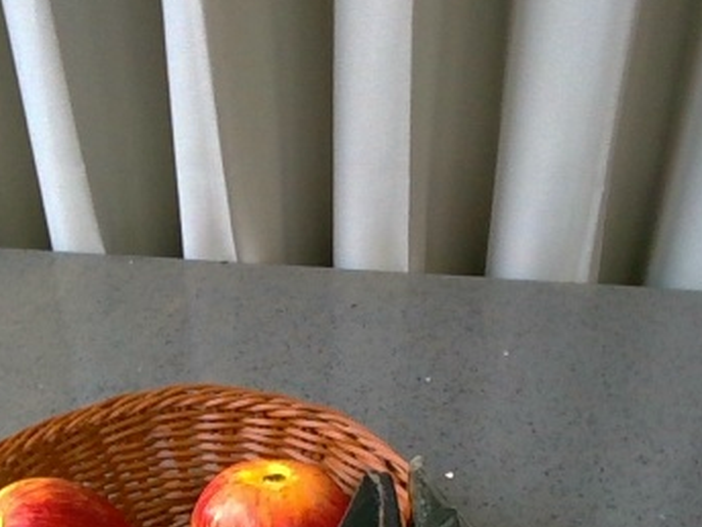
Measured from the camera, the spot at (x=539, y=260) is 67.7 centimeters away.
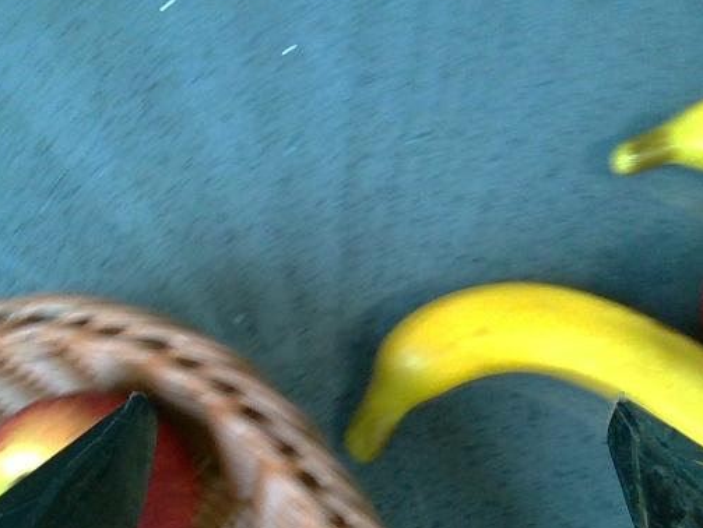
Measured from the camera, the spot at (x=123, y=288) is 27.3 centimeters away.
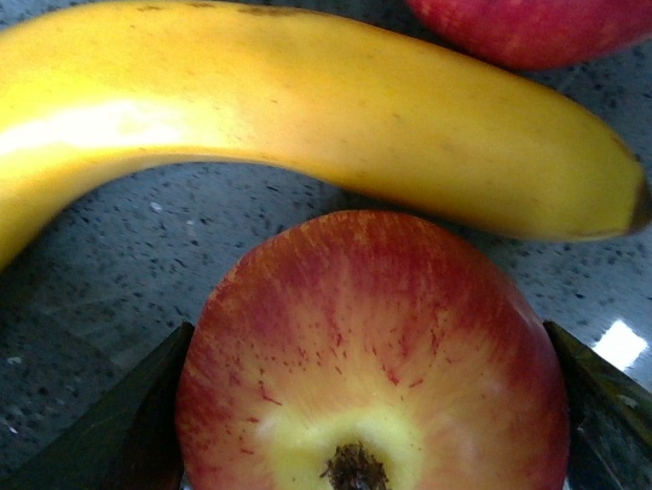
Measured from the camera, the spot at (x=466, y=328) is 7.0 centimeters away.
